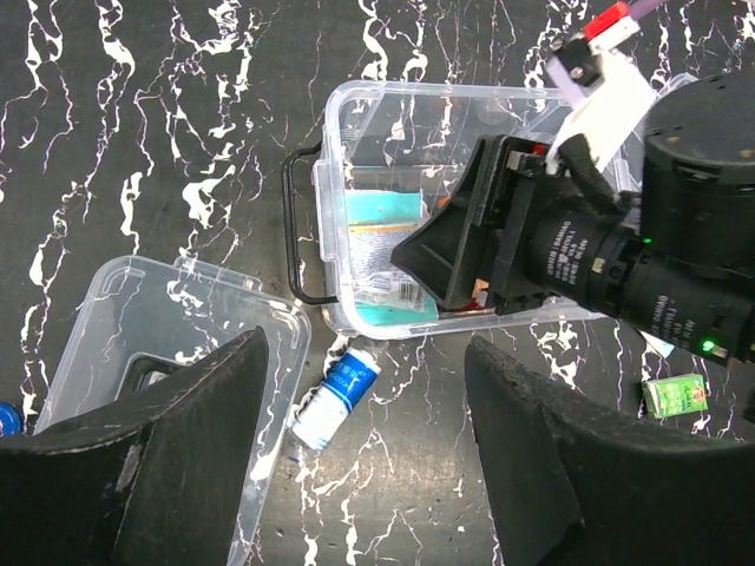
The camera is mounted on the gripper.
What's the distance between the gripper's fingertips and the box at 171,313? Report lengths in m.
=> 0.266 m
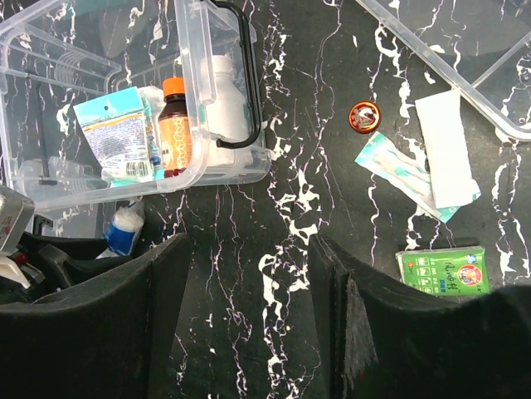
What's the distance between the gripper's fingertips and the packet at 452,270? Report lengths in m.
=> 0.172 m
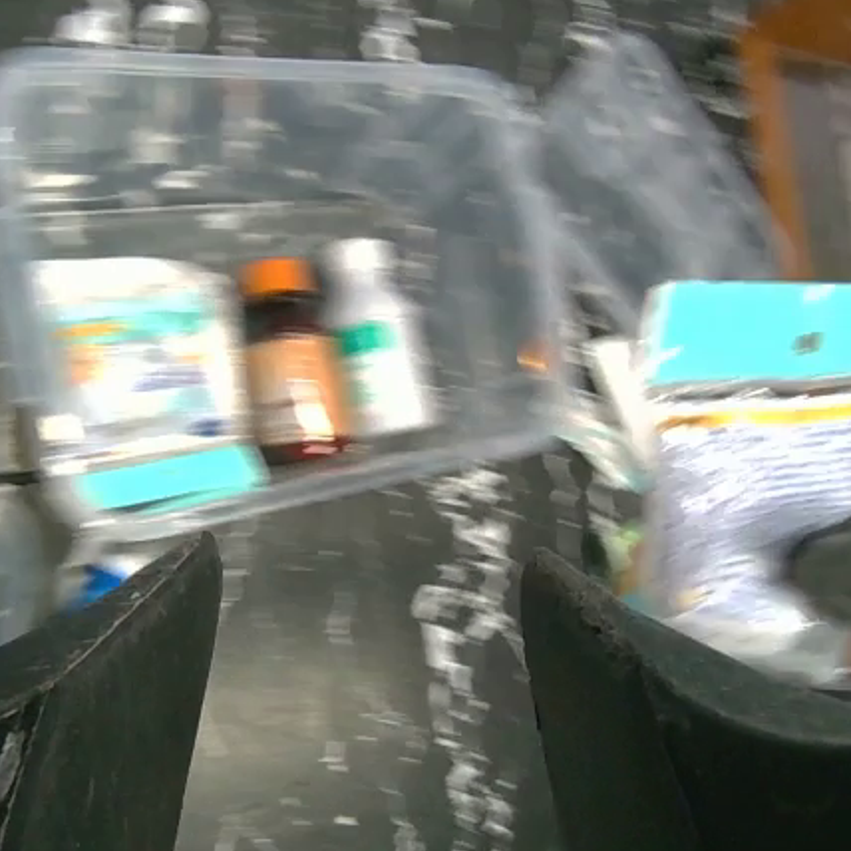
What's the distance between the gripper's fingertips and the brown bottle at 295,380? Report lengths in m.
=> 0.227 m
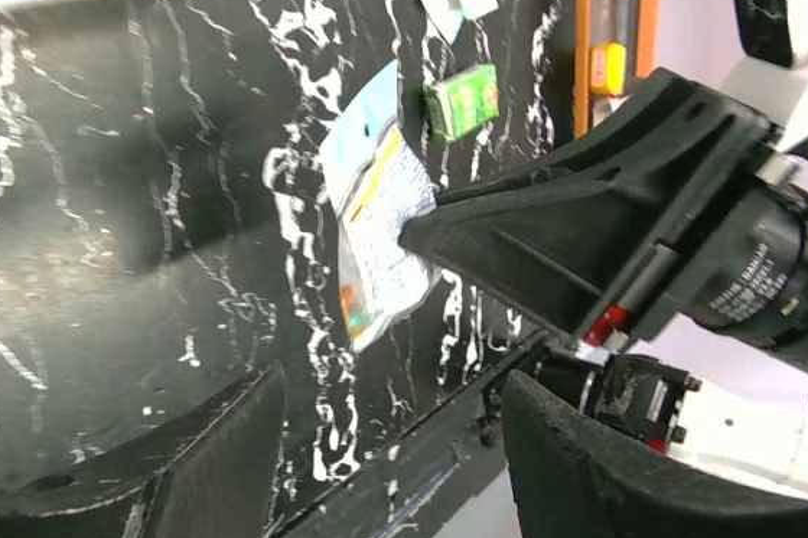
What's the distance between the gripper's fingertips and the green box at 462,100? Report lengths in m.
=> 0.254 m
